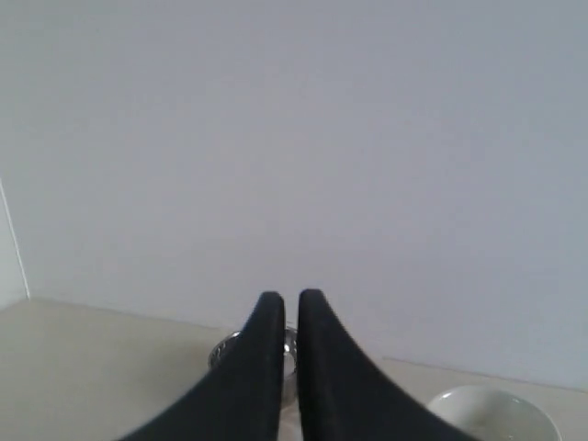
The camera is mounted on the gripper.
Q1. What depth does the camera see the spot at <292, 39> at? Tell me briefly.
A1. The spot at <292, 39> is at a depth of 0.547 meters.

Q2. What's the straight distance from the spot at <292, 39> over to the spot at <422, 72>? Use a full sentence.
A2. The real-world distance between the spot at <292, 39> and the spot at <422, 72> is approximately 0.158 meters.

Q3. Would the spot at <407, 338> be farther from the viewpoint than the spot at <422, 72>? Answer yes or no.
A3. yes

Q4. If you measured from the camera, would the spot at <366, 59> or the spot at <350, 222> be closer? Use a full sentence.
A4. Measured from the camera, the closer of the spot at <366, 59> and the spot at <350, 222> is the spot at <366, 59>.

